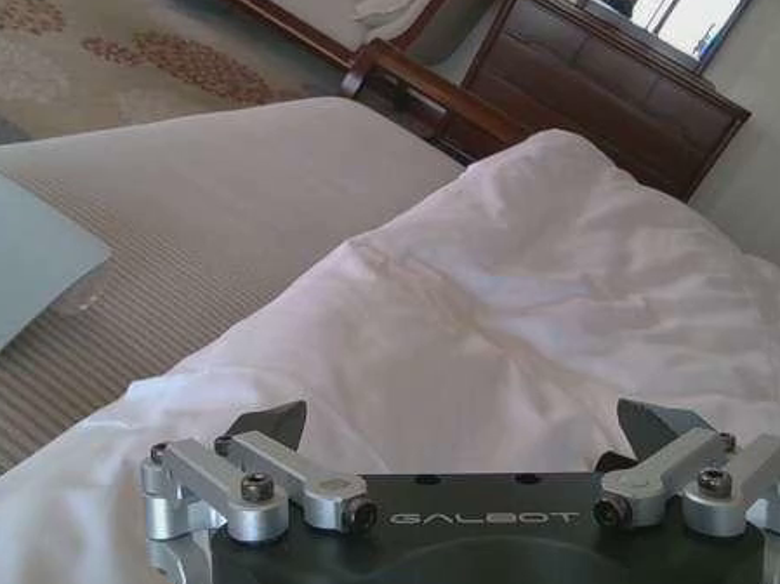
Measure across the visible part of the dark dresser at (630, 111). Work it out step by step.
True size ≈ 113.7 cm
Endpoints: (488, 34), (717, 159)
Size in the image = √((717 − 488)² + (159 − 34)²) = 261 px
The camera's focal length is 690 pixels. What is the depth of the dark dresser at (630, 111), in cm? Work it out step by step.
Distance = focal length × true size / size in the image = 690 × 113.7 / 261 = 300.6 cm
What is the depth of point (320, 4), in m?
3.05
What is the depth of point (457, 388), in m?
0.47
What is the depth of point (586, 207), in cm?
113.0
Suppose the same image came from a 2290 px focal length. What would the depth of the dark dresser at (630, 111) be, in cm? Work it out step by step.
Distance = focal length × true size / size in the image = 2290 × 113.7 / 261 = 997.6 cm
